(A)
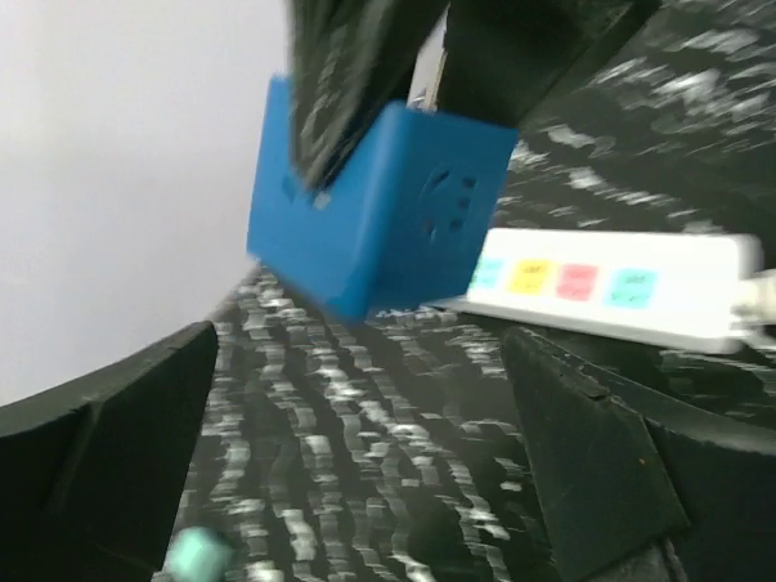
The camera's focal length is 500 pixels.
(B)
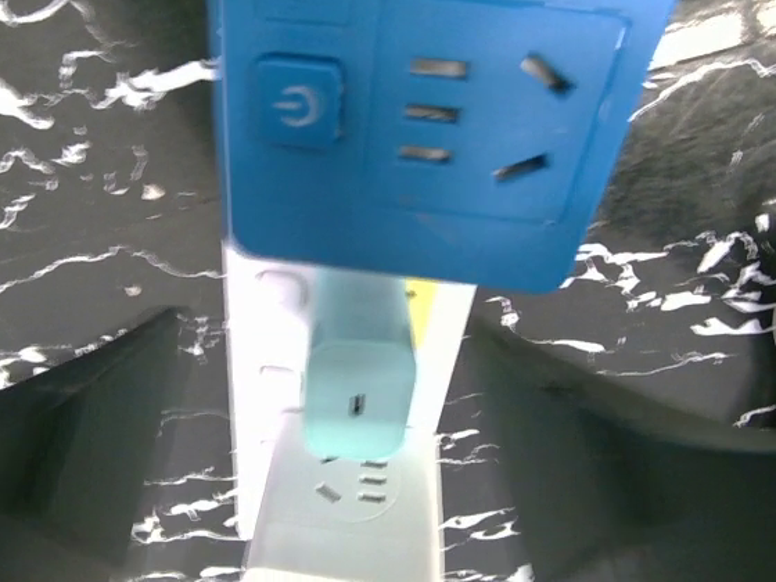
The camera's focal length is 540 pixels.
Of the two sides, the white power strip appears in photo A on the right.
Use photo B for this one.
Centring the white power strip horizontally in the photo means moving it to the right.
